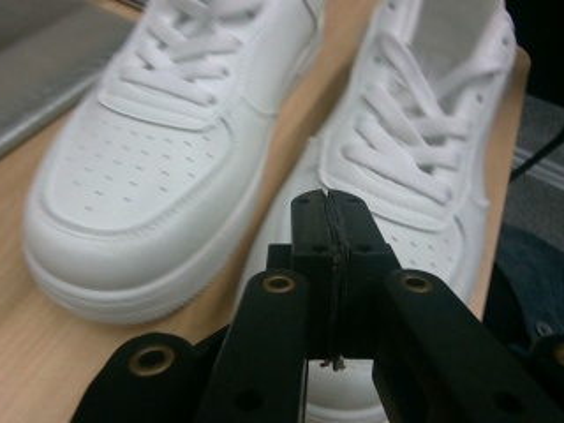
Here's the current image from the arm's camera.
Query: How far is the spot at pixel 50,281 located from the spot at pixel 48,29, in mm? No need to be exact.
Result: About 241 mm, straight-line.
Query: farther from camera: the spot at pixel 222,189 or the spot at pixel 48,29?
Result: The spot at pixel 48,29 is deeper.
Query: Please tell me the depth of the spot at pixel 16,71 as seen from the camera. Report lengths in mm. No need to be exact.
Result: Close to 264 mm.
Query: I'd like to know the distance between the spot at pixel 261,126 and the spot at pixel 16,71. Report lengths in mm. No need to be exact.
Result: The distance is about 197 mm.
